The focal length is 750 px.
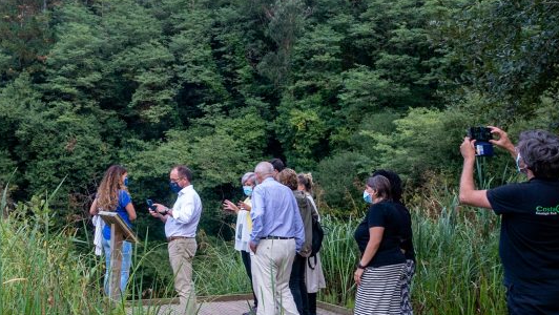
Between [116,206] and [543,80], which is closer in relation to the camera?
[543,80]

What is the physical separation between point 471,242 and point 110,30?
29.1m

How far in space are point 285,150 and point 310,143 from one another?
1616 mm

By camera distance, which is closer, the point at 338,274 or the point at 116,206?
the point at 116,206

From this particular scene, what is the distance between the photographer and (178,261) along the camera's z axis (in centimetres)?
665

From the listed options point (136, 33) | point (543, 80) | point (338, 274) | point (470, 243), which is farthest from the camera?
point (136, 33)

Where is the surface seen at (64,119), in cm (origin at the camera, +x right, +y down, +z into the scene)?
(-841, -150, 2952)

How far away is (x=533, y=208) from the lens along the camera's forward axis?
132 inches

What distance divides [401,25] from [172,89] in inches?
388

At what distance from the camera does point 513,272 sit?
135 inches

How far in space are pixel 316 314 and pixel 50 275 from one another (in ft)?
12.8

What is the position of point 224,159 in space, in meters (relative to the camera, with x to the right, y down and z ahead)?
(-2.07, 0.06, 28.14)

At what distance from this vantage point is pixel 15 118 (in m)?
29.2

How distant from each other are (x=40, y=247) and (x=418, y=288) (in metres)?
3.14

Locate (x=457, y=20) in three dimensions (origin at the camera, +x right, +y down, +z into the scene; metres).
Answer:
(1.28, -0.99, 5.41)

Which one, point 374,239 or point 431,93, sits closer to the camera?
point 374,239

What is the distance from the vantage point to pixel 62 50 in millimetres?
31723

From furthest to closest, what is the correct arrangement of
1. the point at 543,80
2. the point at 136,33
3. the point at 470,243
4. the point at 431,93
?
the point at 136,33 → the point at 431,93 → the point at 470,243 → the point at 543,80

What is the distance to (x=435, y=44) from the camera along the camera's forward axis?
5.76 m

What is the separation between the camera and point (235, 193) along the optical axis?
28.5 meters

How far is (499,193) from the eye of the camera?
340 centimetres

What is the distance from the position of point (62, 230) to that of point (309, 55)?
87.7ft

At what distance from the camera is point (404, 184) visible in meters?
20.7
